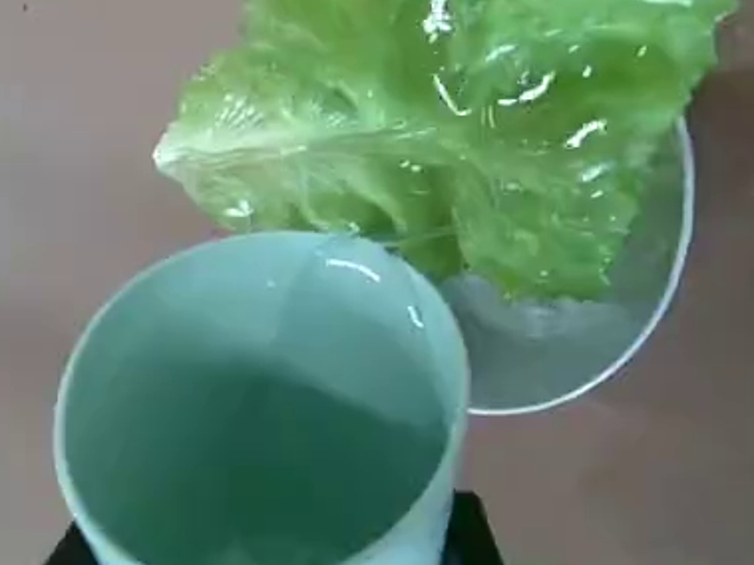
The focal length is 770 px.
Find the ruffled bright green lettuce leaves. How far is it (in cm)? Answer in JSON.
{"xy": [466, 114], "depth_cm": 19.0}
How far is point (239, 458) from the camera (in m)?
0.168
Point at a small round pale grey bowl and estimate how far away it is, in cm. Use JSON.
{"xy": [587, 343], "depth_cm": 19.0}
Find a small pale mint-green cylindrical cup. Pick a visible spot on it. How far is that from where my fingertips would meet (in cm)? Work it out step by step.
Where the fingertips would meet: at (288, 515), depth ≈ 15.6 cm
Small pale mint-green cylindrical cup: at (257, 472), depth ≈ 17.0 cm
Ahead = object depth − fingertip depth = 17.0 − 15.6 = 1.4 cm
Right of the fingertips ≈ -0.8 cm
Down from the fingertips ≈ -0.4 cm
Total distance = √(ahead² + right² + down²) = √(1.4² + (-0.8)² + (-0.4)²) = 1.7 cm
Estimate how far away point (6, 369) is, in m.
0.478
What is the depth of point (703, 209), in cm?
20.8
